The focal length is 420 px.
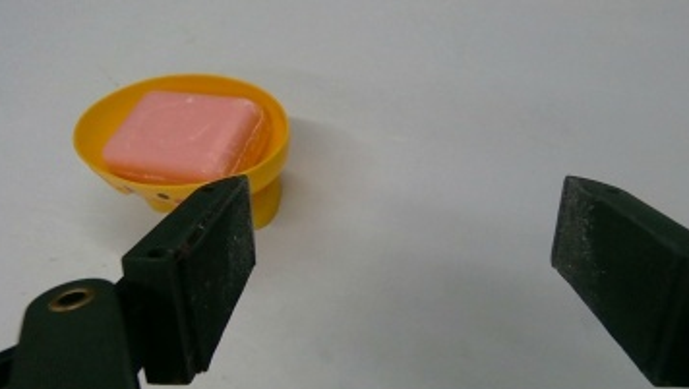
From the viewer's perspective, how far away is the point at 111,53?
37.7 centimetres

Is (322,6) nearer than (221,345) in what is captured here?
No

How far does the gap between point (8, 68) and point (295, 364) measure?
39.2 cm

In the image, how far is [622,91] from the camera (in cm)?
24.8

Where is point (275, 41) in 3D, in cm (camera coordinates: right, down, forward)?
(-5.5, -12.4, 34.0)

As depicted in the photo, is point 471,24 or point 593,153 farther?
point 471,24

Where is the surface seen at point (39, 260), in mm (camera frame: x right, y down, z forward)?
(-184, 40, 264)

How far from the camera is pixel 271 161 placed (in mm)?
203

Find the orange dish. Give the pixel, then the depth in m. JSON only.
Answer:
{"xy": [279, 148], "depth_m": 0.203}

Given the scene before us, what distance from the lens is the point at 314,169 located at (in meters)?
0.260

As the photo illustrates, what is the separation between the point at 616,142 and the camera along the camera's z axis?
0.753 ft

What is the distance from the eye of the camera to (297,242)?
0.235 meters

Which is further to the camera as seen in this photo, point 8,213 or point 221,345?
point 8,213

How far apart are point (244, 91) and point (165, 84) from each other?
0.052 meters

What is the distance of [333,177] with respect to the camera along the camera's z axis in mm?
254

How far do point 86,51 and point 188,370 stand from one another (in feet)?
1.333

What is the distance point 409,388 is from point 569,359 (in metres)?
0.071

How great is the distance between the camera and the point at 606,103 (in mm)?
245
